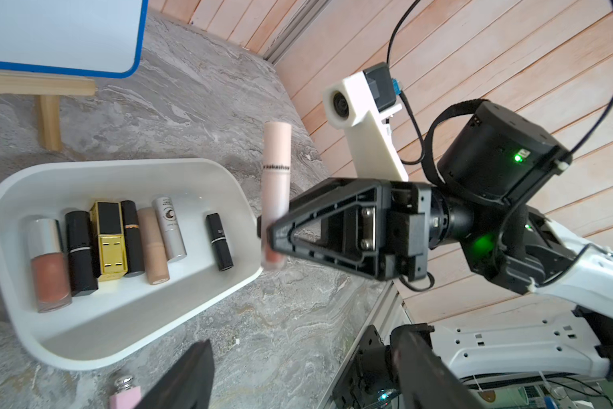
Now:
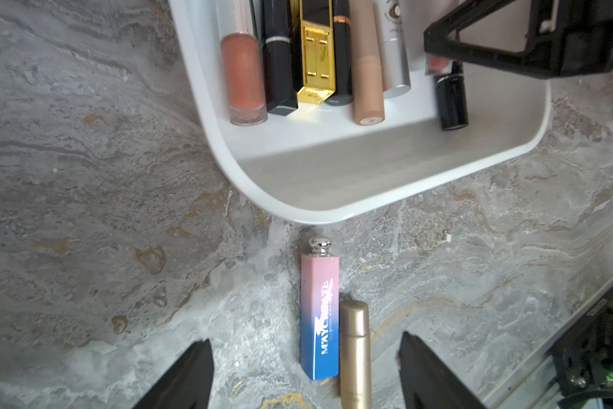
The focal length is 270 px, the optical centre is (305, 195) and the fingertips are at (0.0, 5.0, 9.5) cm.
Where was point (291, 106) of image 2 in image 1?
[93, 289]
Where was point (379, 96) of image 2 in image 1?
[164, 265]
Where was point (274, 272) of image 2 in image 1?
out of view
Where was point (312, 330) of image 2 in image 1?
out of view
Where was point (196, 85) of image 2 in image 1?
[7, 293]
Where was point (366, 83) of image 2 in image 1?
[153, 259]
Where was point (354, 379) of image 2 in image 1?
out of view
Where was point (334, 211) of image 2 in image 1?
[129, 348]
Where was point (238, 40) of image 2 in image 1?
[47, 257]
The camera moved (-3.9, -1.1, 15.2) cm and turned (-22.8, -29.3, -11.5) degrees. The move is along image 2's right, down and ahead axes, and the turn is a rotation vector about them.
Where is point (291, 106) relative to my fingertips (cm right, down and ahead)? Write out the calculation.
Same point in image 1: (93, 289)
Lens distortion: small, but non-square pixels can throw off triangulation
Estimated depth ≈ 16.2 cm
Right of the camera ≈ -0.8 cm
Down from the camera ≈ -5.1 cm
Offset = (right, down, depth) - fingertips = (-0.8, -5.1, 16.2) - (0.0, 5.0, 9.5) = (-0.8, -10.1, 6.7) cm
Is that point where the fingertips would close? no
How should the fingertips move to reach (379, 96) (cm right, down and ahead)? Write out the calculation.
Same point in image 1: (164, 265)
Lens distortion: small
Without the rotation = (164, 265) rotated by (22.8, 29.3, 11.5) degrees = (315, 140)
Parallax in x = 315 - 379 = -64 px
Pixels from centre = 315 - 305 = 10 px
Depth = (focal length × move right - pixels from centre × move ahead) / parallax = (270 × (-3.9) - 10 × 15.2) / (-64) = (-1053 - 152) / (-64) = -1205 / (-64) = 18.8 cm
Right of the camera ≈ 5.2 cm
Down from the camera ≈ -6.5 cm
Offset = (right, down, depth) - fingertips = (5.2, -6.5, 18.8) - (0.0, 5.0, 9.5) = (5.2, -11.5, 9.3) cm
Is that point where the fingertips would close? no
